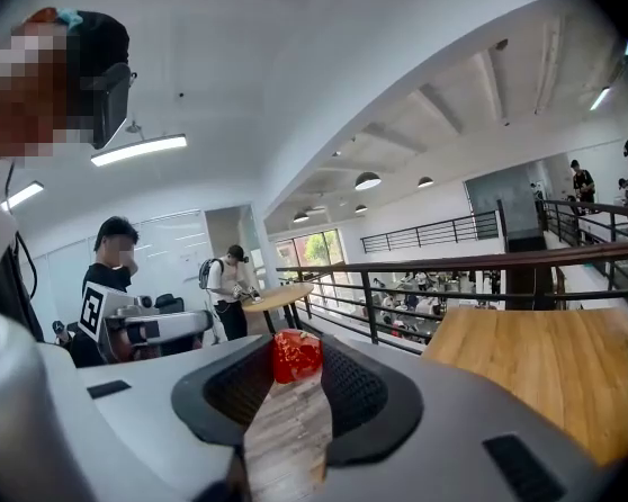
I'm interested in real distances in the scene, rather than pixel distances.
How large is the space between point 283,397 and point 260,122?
3.398 metres

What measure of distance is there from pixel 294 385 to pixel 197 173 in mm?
3136

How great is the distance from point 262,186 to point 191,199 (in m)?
1.147

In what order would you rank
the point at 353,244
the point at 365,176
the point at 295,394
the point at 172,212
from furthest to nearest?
the point at 353,244 → the point at 365,176 → the point at 172,212 → the point at 295,394

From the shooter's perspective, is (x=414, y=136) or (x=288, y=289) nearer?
(x=288, y=289)

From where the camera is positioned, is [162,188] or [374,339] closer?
[374,339]

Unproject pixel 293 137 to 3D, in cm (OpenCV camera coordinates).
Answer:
(-20.3, -122.8, 164.6)

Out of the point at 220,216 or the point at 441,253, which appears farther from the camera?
the point at 441,253

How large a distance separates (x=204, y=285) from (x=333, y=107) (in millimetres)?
2041

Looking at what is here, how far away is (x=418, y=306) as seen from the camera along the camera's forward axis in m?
5.142

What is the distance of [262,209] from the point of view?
8.982 ft

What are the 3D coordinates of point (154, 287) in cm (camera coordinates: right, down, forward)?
(-220.5, 49.9, 174.8)

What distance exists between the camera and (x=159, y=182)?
190.0 centimetres

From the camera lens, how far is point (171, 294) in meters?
1.815

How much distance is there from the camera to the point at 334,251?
660.5 cm

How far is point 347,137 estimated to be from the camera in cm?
123.0

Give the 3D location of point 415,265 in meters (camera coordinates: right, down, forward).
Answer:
(0.645, 0.084, 1.002)

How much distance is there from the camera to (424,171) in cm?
449.6

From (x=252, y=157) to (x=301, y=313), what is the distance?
9.368ft

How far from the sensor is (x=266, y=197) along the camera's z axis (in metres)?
2.583

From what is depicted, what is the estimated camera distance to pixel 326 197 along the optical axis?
18.712ft

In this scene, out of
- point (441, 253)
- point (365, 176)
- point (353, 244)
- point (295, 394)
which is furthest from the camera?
point (353, 244)

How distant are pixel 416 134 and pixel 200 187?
479.5 cm
